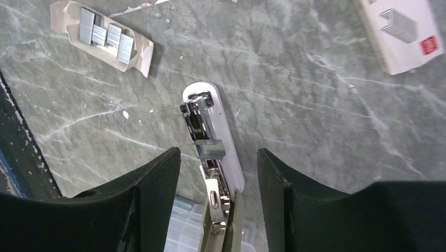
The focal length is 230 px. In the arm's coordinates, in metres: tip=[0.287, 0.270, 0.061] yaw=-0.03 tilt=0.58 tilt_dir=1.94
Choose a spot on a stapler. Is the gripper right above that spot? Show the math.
Stapler: pixel (218, 131)
Spot straight below the gripper: (235, 127)
Gap right in the picture ≈ -0.010 m
Gap up in the picture ≈ 0.001 m
Picture right, in the arm's axes = (cos(yaw), sin(yaw)) = (cos(-0.03), sin(-0.03)) = (1.000, -0.030)
Picture up, in the arm's axes = (-sin(yaw), cos(yaw)) = (0.030, 1.000)
Move = gap right * picture right + gap up * picture up = -0.010 * (1.000, -0.030) + 0.001 * (0.030, 1.000) = (-0.010, 0.001) m
Goal = tip + move = (0.287, 0.270) + (-0.010, 0.001) = (0.277, 0.271) m
Length of the move = sqrt((-0.010)^2 + 0.001^2) = 0.010 m
Lined up (within 0.02 m)? 0.010 < 0.02, so yes
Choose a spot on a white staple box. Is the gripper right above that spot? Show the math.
White staple box: pixel (405, 29)
Spot straight below the gripper: (235, 127)
Gap right in the picture ≈ 0.101 m
Gap up in the picture ≈ 0.075 m
Picture right, in the arm's axes = (cos(yaw), sin(yaw)) = (cos(-0.03), sin(-0.03)) = (1.000, -0.030)
Picture up, in the arm's axes = (-sin(yaw), cos(yaw)) = (0.030, 1.000)
Move = gap right * picture right + gap up * picture up = 0.101 * (1.000, -0.030) + 0.075 * (0.030, 1.000) = (0.103, 0.072) m
Goal = tip + move = (0.287, 0.270) + (0.103, 0.072) = (0.390, 0.342) m
Length of the move = sqrt(0.103^2 + 0.072^2) = 0.126 m
Lined up (within 0.02 m)? 0.126 >= 0.02, so no
